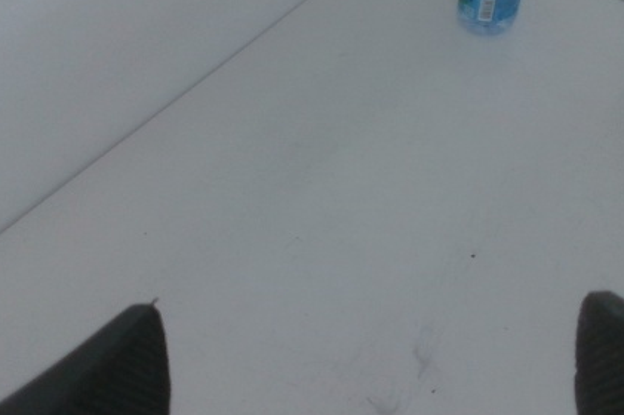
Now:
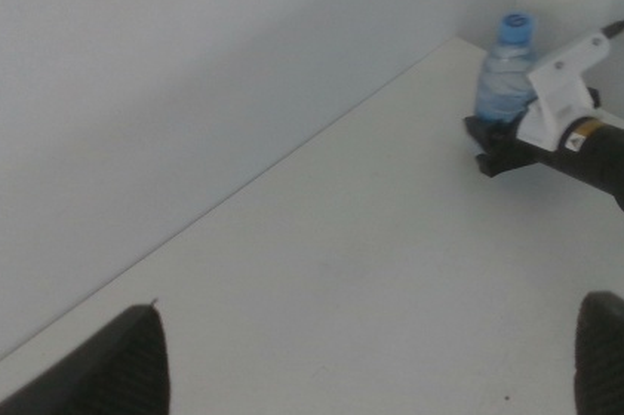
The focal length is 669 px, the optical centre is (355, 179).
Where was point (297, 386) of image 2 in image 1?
[272, 255]
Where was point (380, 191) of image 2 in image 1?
[349, 69]
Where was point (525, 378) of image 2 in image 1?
[491, 237]
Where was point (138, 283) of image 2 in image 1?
[113, 169]
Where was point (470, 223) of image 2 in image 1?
[439, 95]
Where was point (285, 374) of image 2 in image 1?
[260, 244]
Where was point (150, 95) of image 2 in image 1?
out of view
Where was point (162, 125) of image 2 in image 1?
[118, 3]
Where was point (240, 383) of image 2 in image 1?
[218, 255]
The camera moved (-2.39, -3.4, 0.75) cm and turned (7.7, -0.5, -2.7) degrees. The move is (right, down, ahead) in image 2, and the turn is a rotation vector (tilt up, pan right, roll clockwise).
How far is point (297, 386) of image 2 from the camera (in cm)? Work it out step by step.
Same point in image 1: (272, 255)
Lens distortion: small
With the camera's turn undone = (272, 255) rotated by (-7.7, 0.5, 2.7) degrees = (270, 344)
Disparity in y = 344 − 386 = -42 px
Pixels from centre = 344 − 179 = 165 px
Depth = (focal length × move down − pixels from centre × move ahead) ÷ disparity = (669 × (-3.4) − 165 × 0.75) ÷ (-42) = (-2274.6 − 123.75) ÷ (-42) = -2398.35 ÷ (-42) = 57.1 cm
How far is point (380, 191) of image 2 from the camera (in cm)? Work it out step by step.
Same point in image 1: (349, 69)
Lens distortion: small
With the camera's turn undone = (349, 69) rotated by (-7.7, 0.5, 2.7) degrees = (358, 160)
Disparity in y = 160 − 191 = -31 px
Pixels from centre = 160 − 179 = -19 px
Depth = (focal length × move down − pixels from centre × move ahead) ÷ disparity = (669 × (-3.4) − (-19) × 0.75) ÷ (-31) = (-2274.6 − (-14.25)) ÷ (-31) = -2260.35 ÷ (-31) = 72.9 cm
